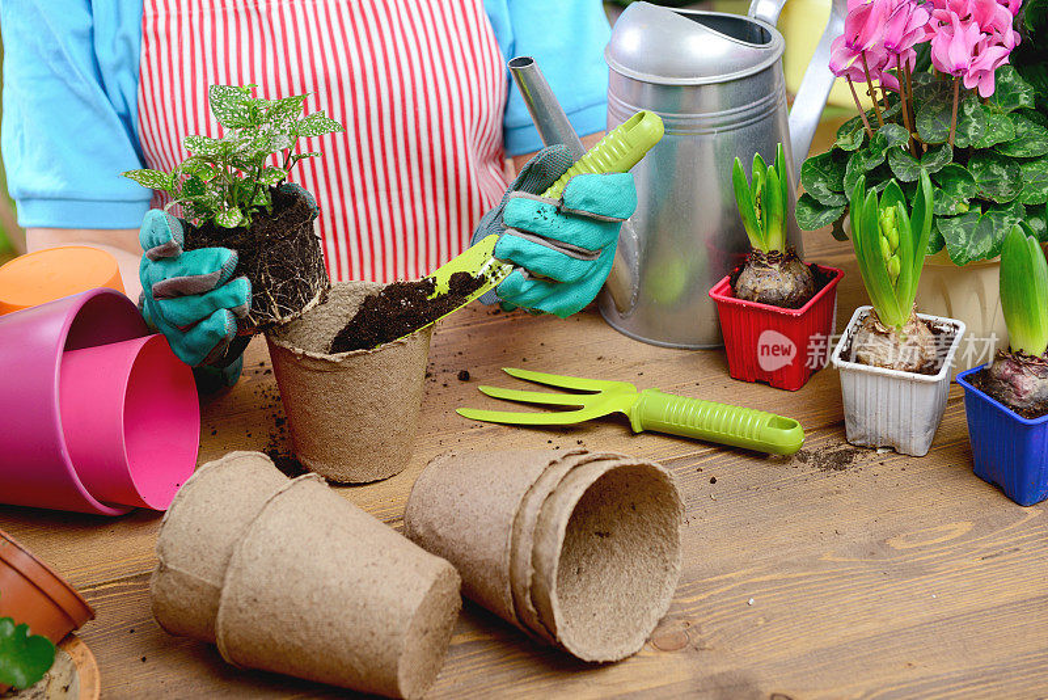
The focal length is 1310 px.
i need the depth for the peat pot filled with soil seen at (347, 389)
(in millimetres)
About 858 millimetres.
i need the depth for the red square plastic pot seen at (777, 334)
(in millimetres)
About 940 millimetres.
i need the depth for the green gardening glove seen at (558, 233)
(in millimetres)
About 901 millimetres.
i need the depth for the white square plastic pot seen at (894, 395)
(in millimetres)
About 866 millimetres.
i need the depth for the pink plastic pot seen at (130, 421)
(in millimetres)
About 902 millimetres.
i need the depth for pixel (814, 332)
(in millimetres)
About 960 millimetres.
